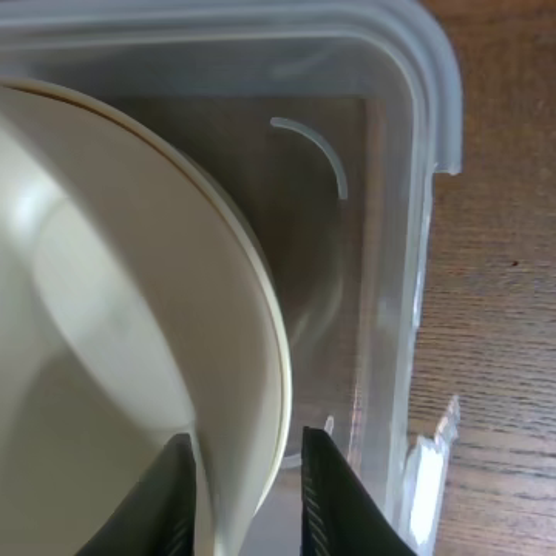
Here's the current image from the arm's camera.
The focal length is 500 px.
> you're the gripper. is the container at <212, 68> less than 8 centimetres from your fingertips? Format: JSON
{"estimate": false}
